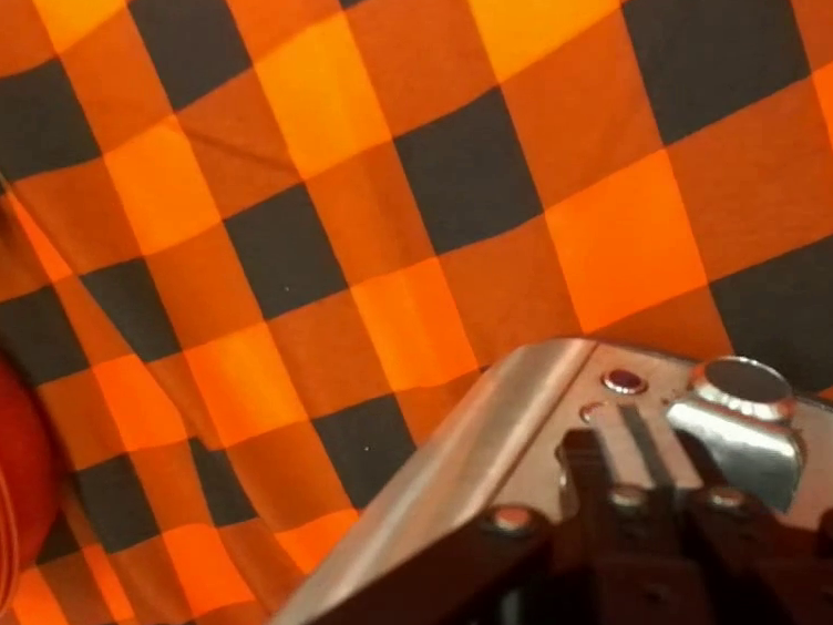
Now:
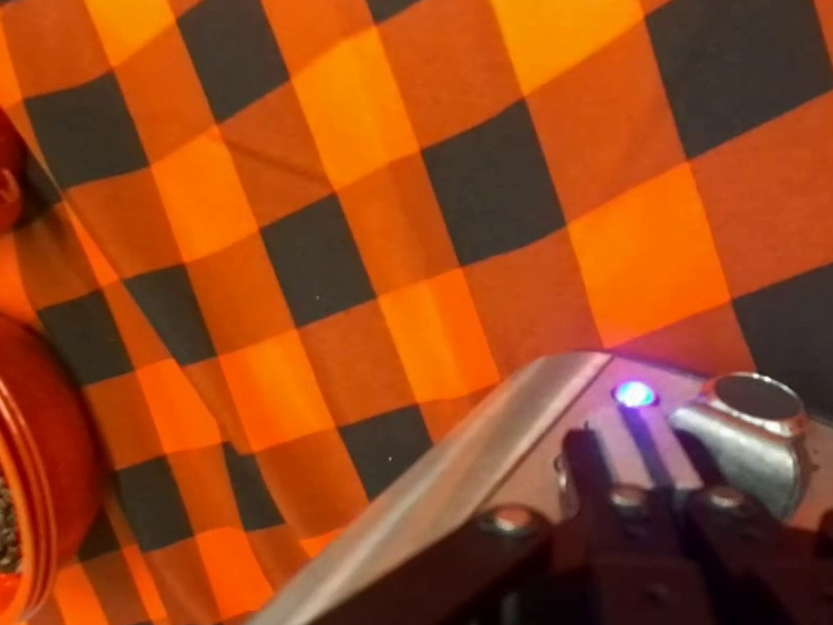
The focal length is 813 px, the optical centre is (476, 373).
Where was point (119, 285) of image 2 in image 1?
[73, 280]
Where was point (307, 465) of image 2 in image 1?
[280, 458]
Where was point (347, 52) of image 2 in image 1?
[313, 38]
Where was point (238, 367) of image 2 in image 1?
[205, 361]
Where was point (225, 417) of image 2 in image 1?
[192, 412]
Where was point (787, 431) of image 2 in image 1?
[774, 414]
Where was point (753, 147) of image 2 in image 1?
[729, 134]
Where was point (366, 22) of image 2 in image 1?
[332, 7]
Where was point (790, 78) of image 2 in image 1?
[764, 65]
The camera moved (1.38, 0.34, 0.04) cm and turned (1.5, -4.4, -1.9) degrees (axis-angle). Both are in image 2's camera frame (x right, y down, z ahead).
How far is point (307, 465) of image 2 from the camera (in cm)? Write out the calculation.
Match in image 1: (280, 458)
Lens distortion: small
Without the rotation = (280, 458) rotated by (-1.5, 4.4, 1.9) degrees = (341, 473)
Parallax in x = 341 - 307 = 34 px
Pixels from centre = 341 - 476 = -135 px
Depth = (focal length · move right - pixels from centre · move ahead) / parallax = (813 · 1.38 - (-135) · 0.04) / 34 = (1121.94 - (-5.4)) / 34 = 1127.34 / 34 = 33.2 cm
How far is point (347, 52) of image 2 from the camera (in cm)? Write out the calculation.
Match in image 1: (313, 38)
Lens distortion: small
Without the rotation = (313, 38) rotated by (-1.5, 4.4, 1.9) degrees = (389, 62)
Parallax in x = 389 - 347 = 42 px
Pixels from centre = 389 - 476 = -87 px
Depth = (focal length · move right - pixels from centre · move ahead) / parallax = (813 · 1.38 - (-87) · 0.04) / 42 = (1121.94 - (-3.48)) / 42 = 1125.42 / 42 = 26.8 cm
